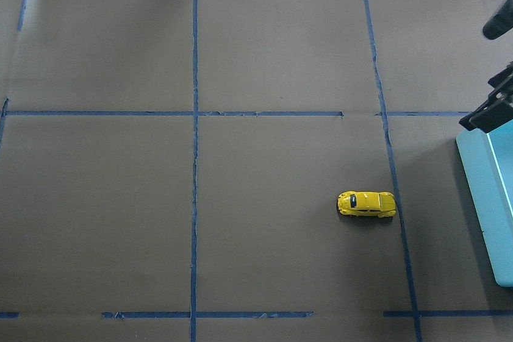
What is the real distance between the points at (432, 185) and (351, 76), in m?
0.283
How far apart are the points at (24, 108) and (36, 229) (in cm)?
26.4
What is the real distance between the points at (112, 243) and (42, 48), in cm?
47.3
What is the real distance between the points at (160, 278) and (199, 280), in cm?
7.3
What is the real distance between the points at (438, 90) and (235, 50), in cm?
44.9
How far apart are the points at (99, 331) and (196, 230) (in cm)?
24.6
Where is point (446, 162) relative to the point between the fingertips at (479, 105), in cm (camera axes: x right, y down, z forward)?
7.3, 8.6, 21.7
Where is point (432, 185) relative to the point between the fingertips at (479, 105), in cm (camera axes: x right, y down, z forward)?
3.9, 13.2, 20.4
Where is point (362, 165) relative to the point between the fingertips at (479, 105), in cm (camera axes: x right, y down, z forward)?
-9.8, 9.2, 21.5
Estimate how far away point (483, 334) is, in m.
0.753
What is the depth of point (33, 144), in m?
0.868
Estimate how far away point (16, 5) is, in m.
0.988
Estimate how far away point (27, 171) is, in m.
0.852
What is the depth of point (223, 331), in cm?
74.5
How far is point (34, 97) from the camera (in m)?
0.905
